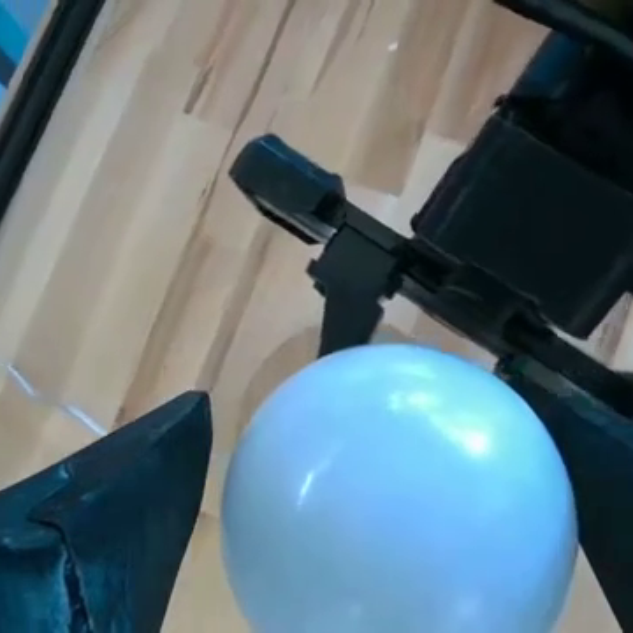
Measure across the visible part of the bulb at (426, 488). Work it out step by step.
Physical span ≈ 5.6 cm
Opposite edges: (225, 488), (570, 488)
Span in the image = 570 - 225 = 345 px
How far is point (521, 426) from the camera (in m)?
0.09
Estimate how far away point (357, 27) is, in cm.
43.0
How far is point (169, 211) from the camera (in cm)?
41.6
